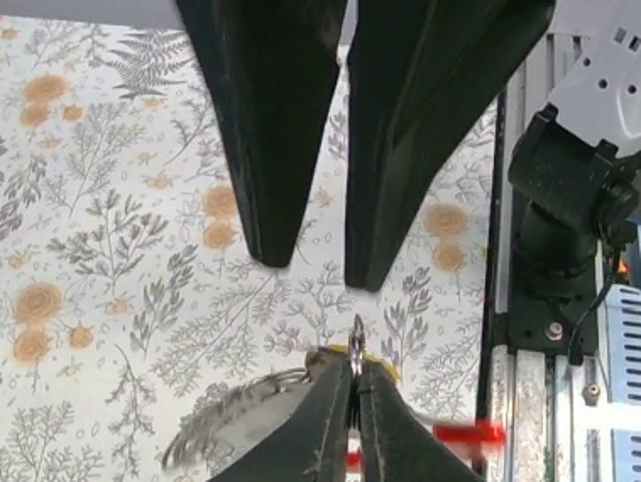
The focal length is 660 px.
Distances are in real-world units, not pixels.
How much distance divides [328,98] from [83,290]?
456 millimetres

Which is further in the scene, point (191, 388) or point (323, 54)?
point (191, 388)

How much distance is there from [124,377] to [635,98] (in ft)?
1.348

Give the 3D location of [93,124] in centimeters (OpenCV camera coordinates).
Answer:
(-22.9, -11.7, 69.2)

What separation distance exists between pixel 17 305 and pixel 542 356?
43.0 centimetres

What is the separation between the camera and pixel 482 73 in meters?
0.147

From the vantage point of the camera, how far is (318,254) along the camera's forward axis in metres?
0.574

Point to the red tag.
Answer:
[469,432]

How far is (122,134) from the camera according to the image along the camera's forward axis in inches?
26.81

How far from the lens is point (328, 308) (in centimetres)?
53.9

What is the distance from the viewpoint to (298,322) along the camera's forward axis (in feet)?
1.746

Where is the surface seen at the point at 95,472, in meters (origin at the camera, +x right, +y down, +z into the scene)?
(-0.160, 0.165, 0.464)

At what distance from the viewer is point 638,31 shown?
0.386 m

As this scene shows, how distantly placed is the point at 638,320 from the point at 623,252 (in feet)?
0.233

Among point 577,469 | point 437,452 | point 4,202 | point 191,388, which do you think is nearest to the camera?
point 437,452

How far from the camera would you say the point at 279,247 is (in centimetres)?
15.7

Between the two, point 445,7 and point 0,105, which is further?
point 0,105

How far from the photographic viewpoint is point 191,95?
2.335 feet
